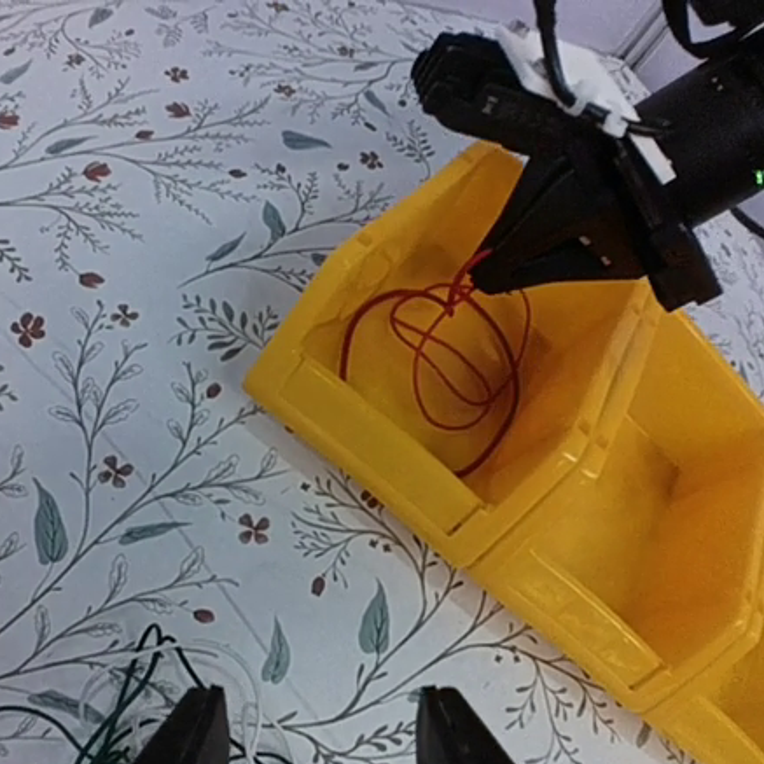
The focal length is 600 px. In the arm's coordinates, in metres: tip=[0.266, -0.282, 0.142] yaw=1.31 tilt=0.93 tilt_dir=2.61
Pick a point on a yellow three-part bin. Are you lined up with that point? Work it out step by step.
Yellow three-part bin: at (647, 516)
Where the gripper would land, going straight down: (208, 687)
Offset right in the picture ≈ 0.247 m
Offset up in the picture ≈ 0.082 m
Picture right, in the arm's axes = (cos(yaw), sin(yaw)) = (cos(1.31), sin(1.31)) = (0.258, 0.966)
Picture up, in the arm's axes = (-sin(yaw), cos(yaw)) = (-0.966, 0.258)
Move = offset right × picture right + offset up × picture up = 0.247 × (0.258, 0.966) + 0.082 × (-0.966, 0.258) = (-0.015, 0.260) m
Target = tip + move = (0.266, -0.282) + (-0.015, 0.260) = (0.251, -0.022) m
Length of the move = √((-0.015)² + 0.260²) = 0.260 m
Lined up (within 0.02 m)? 0.260 ≥ 0.02, so no
